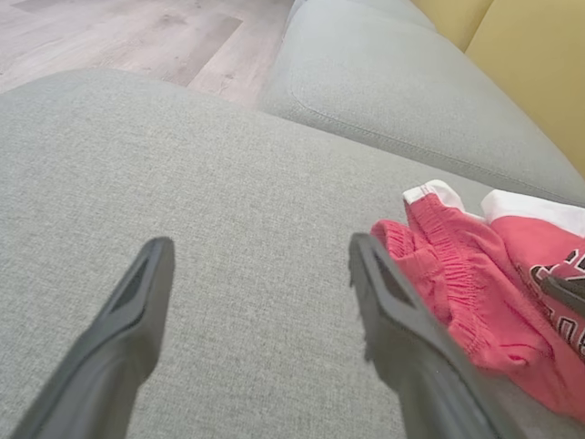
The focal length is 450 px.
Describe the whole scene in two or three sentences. A grey fabric sofa seat fills most of the view, with a crumpled red and white garment lying on it at the right. Yellow upholstery is visible at the upper right, and a pale wood-look floor shows at the upper left. Two blurry dark grey gripper fingers reach in from the bottom.
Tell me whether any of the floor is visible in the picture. Yes, some of the floor is visible at the upper left.
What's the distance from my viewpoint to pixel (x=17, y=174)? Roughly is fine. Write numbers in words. Twenty-eight centimetres.
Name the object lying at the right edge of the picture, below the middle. It is a crumpled red and white piece of clothing.
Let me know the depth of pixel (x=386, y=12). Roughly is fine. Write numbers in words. One hundred fifty-eight centimetres.
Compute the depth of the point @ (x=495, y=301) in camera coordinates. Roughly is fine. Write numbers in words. Twenty-six centimetres.
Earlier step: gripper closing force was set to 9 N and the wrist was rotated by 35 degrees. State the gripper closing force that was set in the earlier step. The gripper closing force was set to 9 N.
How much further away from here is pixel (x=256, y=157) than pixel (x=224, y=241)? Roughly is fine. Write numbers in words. Ten centimetres.
